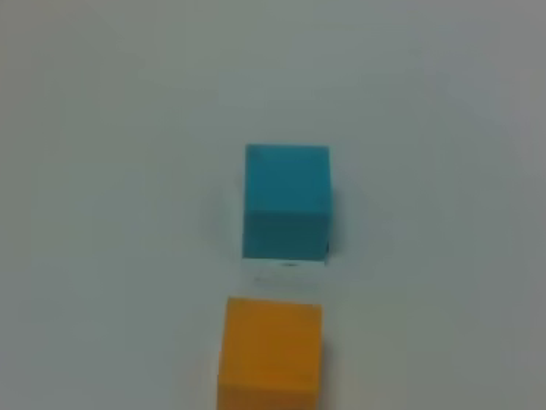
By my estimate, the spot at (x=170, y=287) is 16 in from the camera.
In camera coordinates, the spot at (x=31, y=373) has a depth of 15 in.
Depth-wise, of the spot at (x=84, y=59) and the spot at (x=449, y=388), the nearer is the spot at (x=449, y=388).
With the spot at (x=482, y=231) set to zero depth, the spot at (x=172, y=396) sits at -3 in.
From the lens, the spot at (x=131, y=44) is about 20 in away.
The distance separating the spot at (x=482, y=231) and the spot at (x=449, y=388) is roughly 4 in.
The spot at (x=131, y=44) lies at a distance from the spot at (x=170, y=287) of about 7 in.
